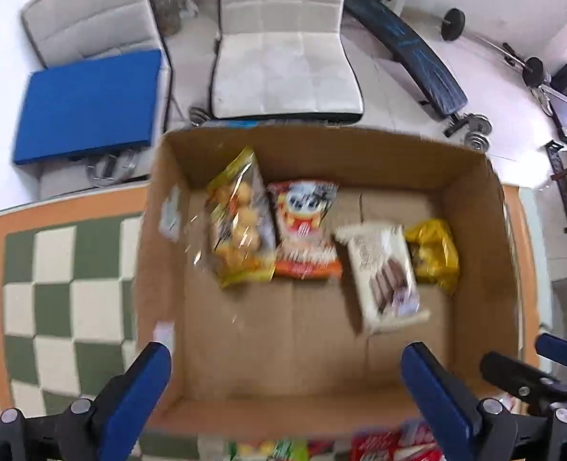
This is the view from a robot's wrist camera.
**Question:** How far away does the orange-red bag at <307, 232> sit from the point where this was shot?
**Answer:** 30.0 cm

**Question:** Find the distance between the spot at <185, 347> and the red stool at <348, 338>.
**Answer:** No red stool in view

**Question:** For this image, is the spot at <77, 259> less than 10 cm away from the camera?
**Answer:** No

**Question:** Locate an open cardboard box with one point.
**Answer:** <473, 241>

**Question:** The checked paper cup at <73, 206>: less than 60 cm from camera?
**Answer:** Can't see any checked paper cup

**Question:** Kindly provide the distance between the spot at <389, 43> and the spot at <351, 175>.
**Answer:** 136.6 cm

